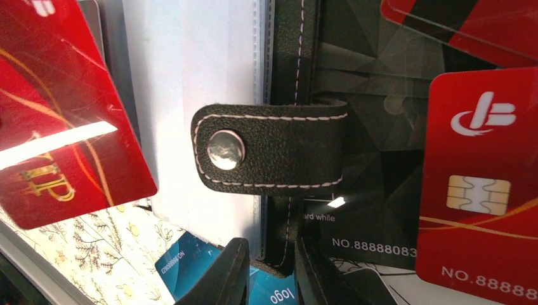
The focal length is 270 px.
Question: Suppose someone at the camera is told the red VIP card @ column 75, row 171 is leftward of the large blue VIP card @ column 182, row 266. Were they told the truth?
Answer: yes

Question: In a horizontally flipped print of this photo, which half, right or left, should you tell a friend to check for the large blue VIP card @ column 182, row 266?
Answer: right

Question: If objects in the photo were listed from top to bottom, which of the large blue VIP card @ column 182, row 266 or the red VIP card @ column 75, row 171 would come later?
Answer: the large blue VIP card

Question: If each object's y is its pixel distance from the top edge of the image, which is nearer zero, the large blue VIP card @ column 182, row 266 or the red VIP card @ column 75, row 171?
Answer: the red VIP card

